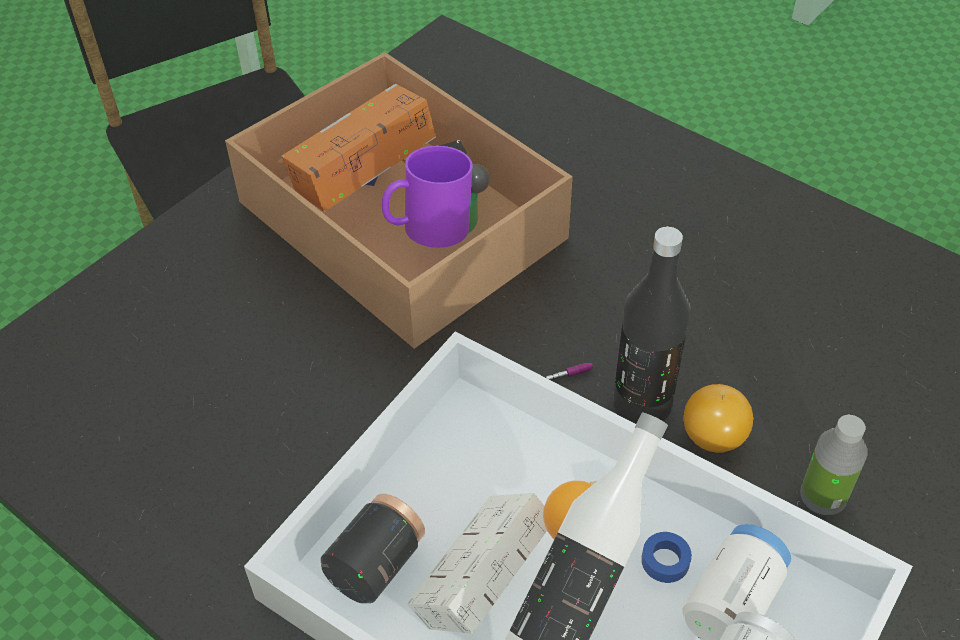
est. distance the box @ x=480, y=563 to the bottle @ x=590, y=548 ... 0.5 feet
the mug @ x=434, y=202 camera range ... 5.0 feet
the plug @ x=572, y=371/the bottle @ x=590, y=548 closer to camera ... the bottle
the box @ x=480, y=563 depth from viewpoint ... 4.0 feet
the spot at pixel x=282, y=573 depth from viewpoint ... 4.2 feet
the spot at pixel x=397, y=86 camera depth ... 5.4 feet
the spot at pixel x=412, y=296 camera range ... 4.8 feet
